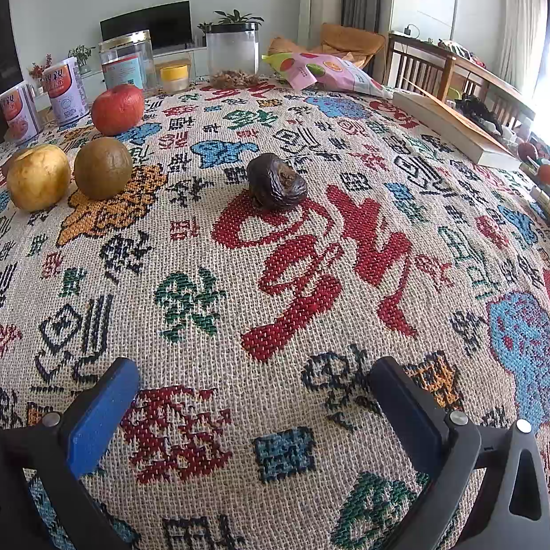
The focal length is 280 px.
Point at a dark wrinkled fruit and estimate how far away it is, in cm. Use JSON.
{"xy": [277, 188], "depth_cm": 14.8}
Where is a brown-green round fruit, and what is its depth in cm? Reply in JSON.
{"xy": [104, 162], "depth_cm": 15.9}
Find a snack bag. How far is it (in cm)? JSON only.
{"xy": [304, 70], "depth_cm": 30.7}
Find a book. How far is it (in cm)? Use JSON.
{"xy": [440, 118], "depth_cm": 26.4}
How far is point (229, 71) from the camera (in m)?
0.34
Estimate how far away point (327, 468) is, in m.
0.08
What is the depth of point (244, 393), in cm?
10.3
